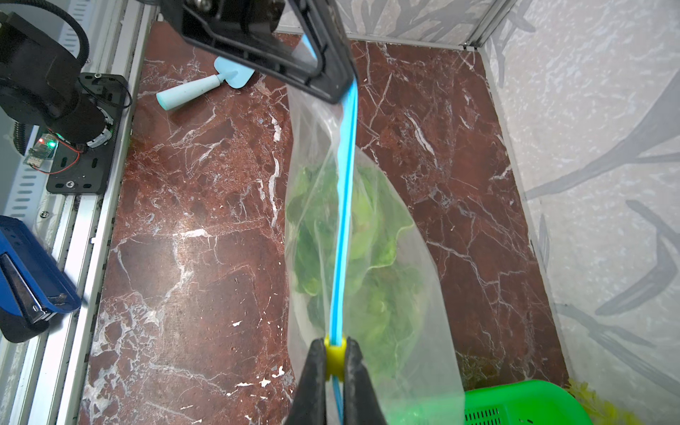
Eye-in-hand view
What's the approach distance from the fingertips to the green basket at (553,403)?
10.1 cm
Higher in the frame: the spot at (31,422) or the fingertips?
the fingertips
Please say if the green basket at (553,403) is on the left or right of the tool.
right
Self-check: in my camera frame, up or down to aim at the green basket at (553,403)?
down
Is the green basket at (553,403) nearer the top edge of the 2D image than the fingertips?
no
